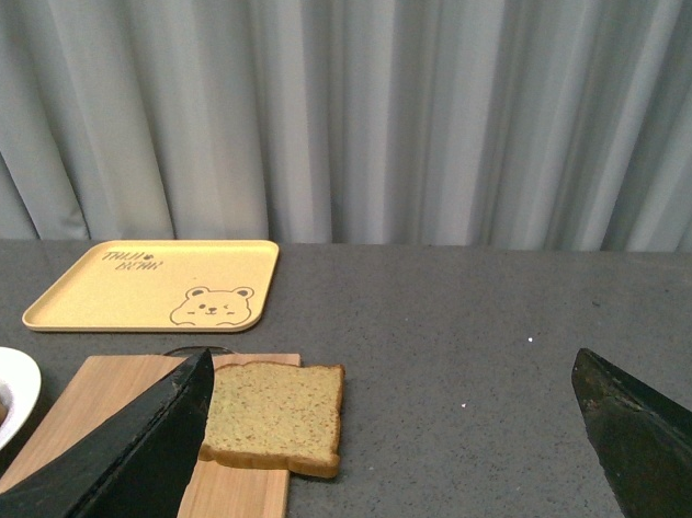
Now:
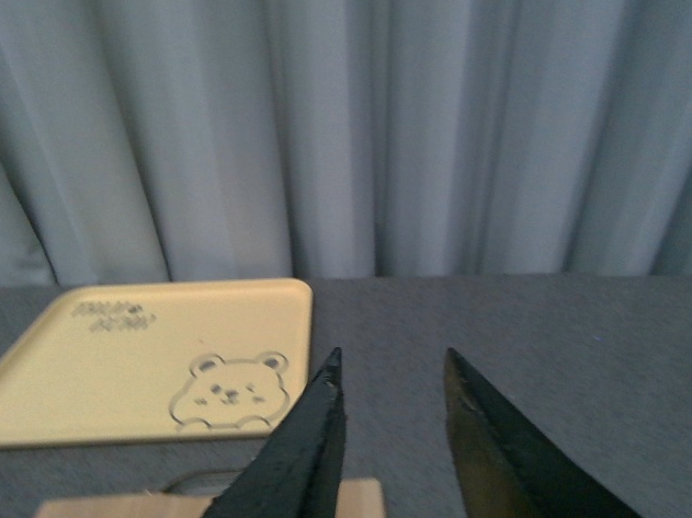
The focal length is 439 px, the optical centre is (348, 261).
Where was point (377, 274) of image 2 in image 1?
[334, 241]
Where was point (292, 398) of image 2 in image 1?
[253, 313]
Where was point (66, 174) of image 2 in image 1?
[103, 155]
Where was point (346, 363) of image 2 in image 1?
[295, 296]
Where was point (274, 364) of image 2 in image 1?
[244, 293]
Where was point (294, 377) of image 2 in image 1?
[257, 301]
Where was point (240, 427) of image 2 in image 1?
[216, 327]
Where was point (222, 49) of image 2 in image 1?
[217, 70]
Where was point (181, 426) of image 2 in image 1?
[176, 325]
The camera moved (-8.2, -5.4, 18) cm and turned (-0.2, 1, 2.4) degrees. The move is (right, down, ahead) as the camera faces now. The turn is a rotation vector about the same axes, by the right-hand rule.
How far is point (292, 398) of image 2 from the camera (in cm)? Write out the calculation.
Match in image 1: (253, 313)
Lens distortion: small
With the camera's turn undone = (253, 313) rotated by (0.2, -1, -2.4) degrees = (247, 316)
Disparity in y = 316 - 398 = -82 px
Pixels from centre = 316 - 261 = 55 px
Depth = (focal length · move down - pixels from centre · move ahead) / disparity = (439 · (-5.4) - 55 · 18) / (-82) = (-2370.6 - 990) / (-82) = -3360.6 / (-82) = 41.0 cm
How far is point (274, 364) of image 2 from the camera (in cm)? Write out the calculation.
Match in image 1: (244, 293)
Lens distortion: small
With the camera's turn undone = (244, 293) rotated by (0.2, -1, -2.4) degrees = (237, 296)
Disparity in y = 296 - 364 = -68 px
Pixels from centre = 296 - 261 = 35 px
Depth = (focal length · move down - pixels from centre · move ahead) / disparity = (439 · (-5.4) - 35 · 18) / (-68) = (-2370.6 - 630) / (-68) = -3000.6 / (-68) = 44.1 cm
